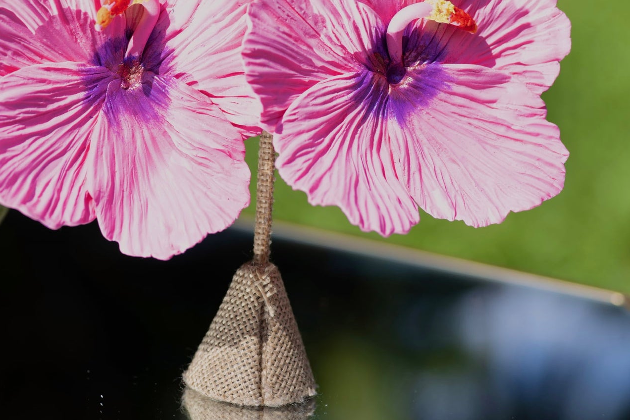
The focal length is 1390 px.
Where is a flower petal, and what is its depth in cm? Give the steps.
Position in the image: (165, 167)
Opposite edges: (156, 78), (174, 253)
Apparent size = √((174 - 156)² + (253 - 78)²) = 176 px
Real size ≈ 3.7 cm
Depth = focal length × real size / apparent size = 1390 × 3.7 / 176 = 29.2 cm
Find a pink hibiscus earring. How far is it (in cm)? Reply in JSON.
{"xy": [115, 84], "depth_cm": 29.8}
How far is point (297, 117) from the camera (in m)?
0.279
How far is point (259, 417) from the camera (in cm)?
32.1
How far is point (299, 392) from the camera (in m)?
0.328
